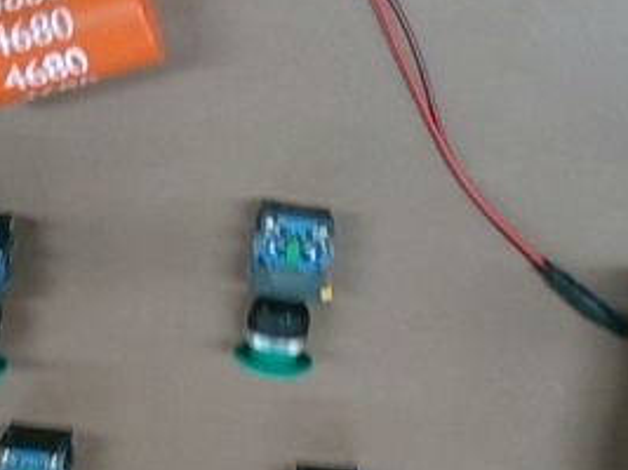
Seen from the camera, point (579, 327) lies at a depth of 18.2 inches.
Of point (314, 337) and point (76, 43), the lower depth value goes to point (76, 43).
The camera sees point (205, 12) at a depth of 15.9 inches.
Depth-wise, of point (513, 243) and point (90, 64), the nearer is point (90, 64).
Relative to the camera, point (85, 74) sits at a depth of 14.7 inches.
